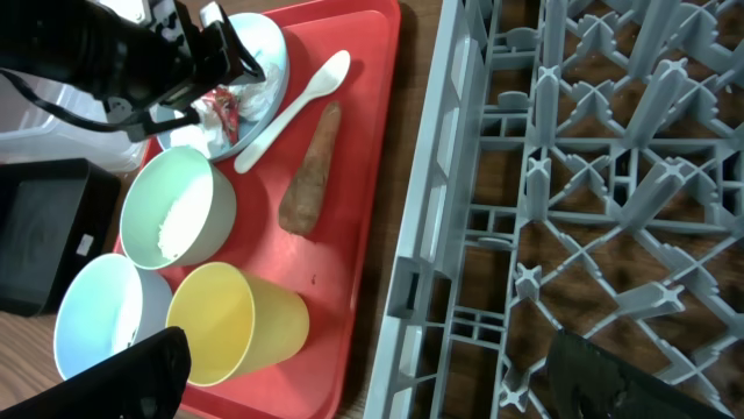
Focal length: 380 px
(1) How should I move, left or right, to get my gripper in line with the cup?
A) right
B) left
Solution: B
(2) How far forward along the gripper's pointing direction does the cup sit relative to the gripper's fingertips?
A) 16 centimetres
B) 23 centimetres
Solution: A
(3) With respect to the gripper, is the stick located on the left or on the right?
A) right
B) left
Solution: B
